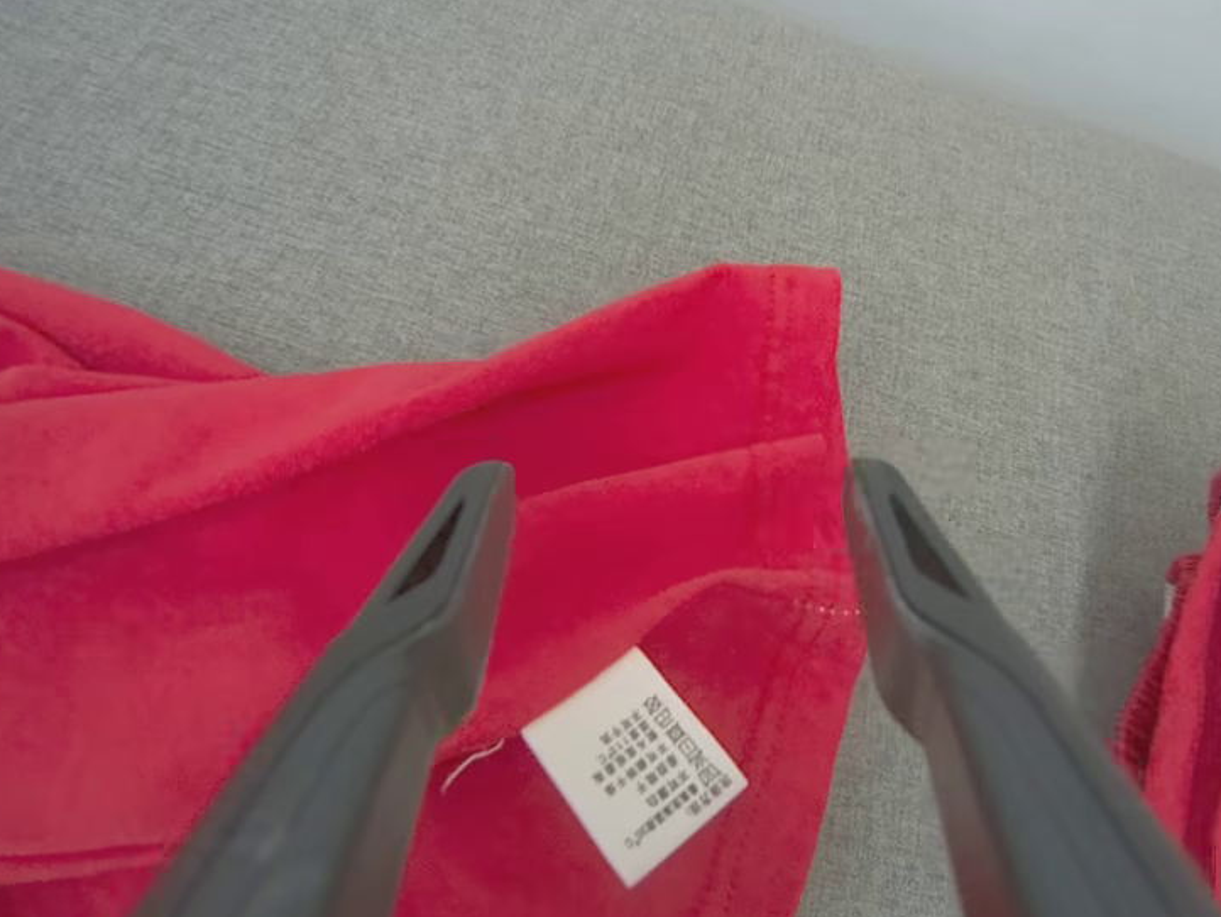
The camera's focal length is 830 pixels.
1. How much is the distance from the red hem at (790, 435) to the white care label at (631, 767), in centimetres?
Just about 7.9 centimetres.
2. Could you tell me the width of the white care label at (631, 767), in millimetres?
That'd be about 24 millimetres.
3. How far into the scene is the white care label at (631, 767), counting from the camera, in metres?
Around 0.135 metres.
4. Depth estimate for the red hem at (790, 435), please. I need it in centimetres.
The red hem at (790, 435) sits about 18.7 centimetres away.
